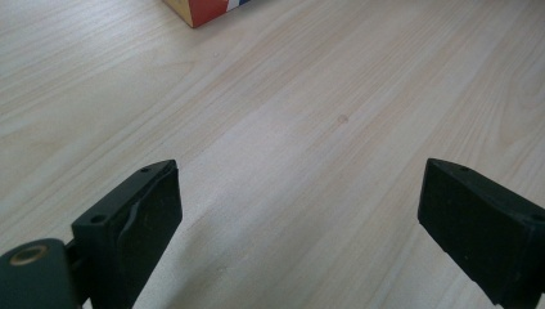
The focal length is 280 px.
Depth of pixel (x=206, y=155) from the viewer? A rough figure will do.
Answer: 14 cm
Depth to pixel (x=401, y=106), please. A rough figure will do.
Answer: 17 cm
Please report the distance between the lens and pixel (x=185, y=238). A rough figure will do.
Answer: 12 cm
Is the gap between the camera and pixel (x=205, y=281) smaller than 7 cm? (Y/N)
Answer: N
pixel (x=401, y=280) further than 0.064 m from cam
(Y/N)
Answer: Y
